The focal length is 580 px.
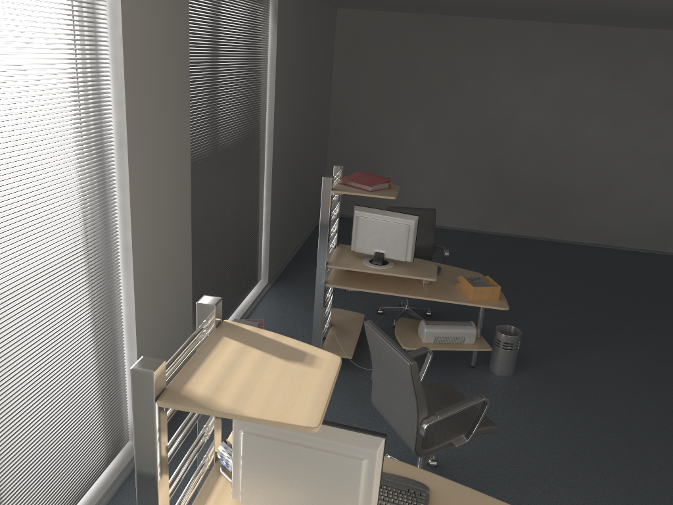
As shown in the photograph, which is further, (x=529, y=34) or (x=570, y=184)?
(x=570, y=184)

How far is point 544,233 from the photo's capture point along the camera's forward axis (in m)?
8.64

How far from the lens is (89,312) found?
116 inches

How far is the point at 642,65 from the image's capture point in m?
7.73

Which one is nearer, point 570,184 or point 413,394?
point 413,394

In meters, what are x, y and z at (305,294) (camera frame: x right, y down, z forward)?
(-0.32, 0.44, 6.11)

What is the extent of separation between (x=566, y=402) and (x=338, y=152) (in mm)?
5346

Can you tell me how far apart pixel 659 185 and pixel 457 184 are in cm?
277

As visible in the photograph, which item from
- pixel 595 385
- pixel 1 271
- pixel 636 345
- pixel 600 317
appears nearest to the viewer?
pixel 1 271

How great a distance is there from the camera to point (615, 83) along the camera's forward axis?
7.85m

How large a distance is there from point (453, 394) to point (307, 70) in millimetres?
4609

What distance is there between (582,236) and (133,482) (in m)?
7.24

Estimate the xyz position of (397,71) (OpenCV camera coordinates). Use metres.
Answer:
(0.86, -2.57, 8.29)

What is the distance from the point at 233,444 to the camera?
6.42ft

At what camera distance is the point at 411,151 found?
860 centimetres

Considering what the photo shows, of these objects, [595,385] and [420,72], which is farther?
[420,72]

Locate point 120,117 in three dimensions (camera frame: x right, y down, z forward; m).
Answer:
(-1.10, -0.69, 2.96)

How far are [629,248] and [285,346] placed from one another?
7.86 meters

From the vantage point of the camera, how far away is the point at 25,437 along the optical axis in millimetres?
2564

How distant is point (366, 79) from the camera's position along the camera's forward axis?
8.39m

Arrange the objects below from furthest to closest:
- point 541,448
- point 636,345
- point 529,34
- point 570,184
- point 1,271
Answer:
point 570,184, point 529,34, point 636,345, point 541,448, point 1,271

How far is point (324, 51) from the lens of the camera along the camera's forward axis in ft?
25.1

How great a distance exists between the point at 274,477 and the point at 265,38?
4326 mm
